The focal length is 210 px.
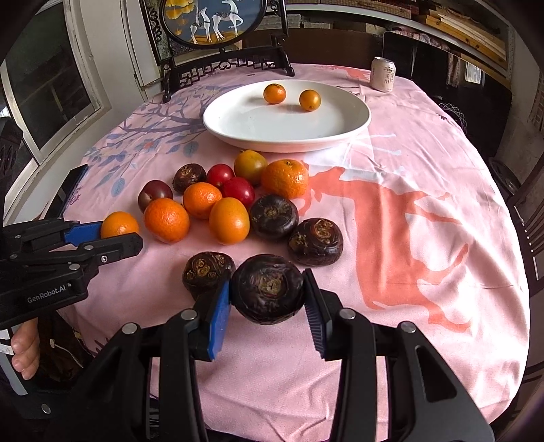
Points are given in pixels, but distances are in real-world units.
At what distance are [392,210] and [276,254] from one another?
12.1 centimetres

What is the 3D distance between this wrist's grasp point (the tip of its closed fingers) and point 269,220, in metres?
0.056

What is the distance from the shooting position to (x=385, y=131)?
0.881 ft

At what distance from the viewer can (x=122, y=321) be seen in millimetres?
135

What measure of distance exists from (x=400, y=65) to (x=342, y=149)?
12.546 ft

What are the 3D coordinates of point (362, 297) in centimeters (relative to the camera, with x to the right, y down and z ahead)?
(7.1, 5.7, 14.1)

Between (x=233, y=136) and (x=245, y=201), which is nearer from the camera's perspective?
(x=245, y=201)

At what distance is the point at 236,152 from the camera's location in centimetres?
26.2

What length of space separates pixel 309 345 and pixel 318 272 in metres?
0.058

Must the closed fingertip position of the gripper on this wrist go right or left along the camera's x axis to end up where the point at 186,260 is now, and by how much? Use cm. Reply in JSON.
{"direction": "left", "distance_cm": 7.5}

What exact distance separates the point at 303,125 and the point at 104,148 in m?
0.458

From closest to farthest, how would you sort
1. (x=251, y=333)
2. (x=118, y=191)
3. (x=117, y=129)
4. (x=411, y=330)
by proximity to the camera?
(x=411, y=330) < (x=251, y=333) < (x=118, y=191) < (x=117, y=129)

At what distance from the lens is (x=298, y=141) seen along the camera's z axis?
0.206 metres

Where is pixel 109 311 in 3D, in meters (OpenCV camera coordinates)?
(-0.149, 0.084, 0.139)

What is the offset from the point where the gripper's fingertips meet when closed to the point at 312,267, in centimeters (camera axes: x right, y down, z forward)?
(3.4, -0.1, 3.2)

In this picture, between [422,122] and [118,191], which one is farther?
[422,122]

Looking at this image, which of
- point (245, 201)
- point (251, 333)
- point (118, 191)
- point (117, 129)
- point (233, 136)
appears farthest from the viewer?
point (117, 129)

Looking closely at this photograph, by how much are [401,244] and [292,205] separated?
0.105 metres

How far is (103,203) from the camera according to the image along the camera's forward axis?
0.783 feet

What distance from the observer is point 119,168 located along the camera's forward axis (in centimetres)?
29.0

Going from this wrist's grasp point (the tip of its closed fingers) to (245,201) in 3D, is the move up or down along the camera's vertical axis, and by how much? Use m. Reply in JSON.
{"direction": "up", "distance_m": 0.055}

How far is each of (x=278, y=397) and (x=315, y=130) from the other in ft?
0.995

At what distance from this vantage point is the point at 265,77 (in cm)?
47.9

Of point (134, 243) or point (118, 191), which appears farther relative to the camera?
point (118, 191)

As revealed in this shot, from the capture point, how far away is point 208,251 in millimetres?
161

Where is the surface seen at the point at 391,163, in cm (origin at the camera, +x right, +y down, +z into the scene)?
(15.5, -7.5, 22.5)

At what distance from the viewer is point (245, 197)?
0.190 metres
